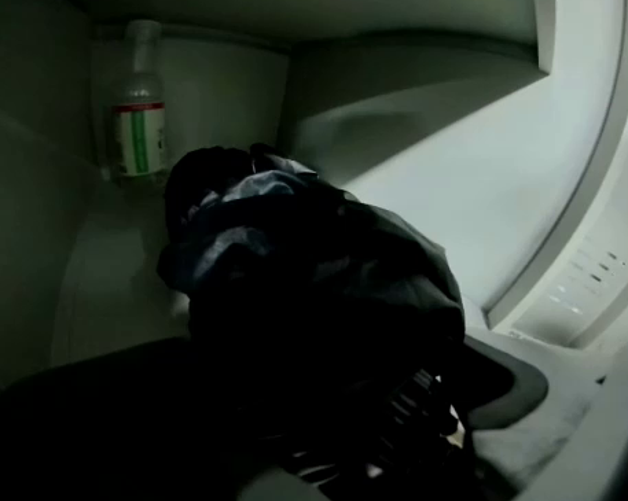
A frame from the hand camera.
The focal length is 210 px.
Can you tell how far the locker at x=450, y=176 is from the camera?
about 14.8 cm
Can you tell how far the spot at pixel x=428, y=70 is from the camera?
about 12.6 cm
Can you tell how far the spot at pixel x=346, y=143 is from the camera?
about 22.8 cm
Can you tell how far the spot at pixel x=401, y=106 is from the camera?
about 15.9 cm
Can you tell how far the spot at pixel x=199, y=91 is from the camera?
about 22.0 cm
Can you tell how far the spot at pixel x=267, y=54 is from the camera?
about 23.3 cm
